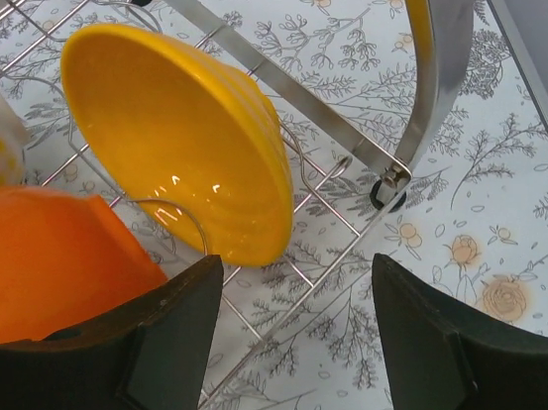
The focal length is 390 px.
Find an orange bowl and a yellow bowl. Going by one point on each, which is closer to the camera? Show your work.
Orange bowl: pixel (52, 259), depth ≈ 13.4 cm
Yellow bowl: pixel (180, 141), depth ≈ 19.1 cm
Depths: 13.4 < 19.1
Closer to the camera: orange bowl
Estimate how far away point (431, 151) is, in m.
0.275
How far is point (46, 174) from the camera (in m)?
0.281
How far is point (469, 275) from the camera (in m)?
0.252
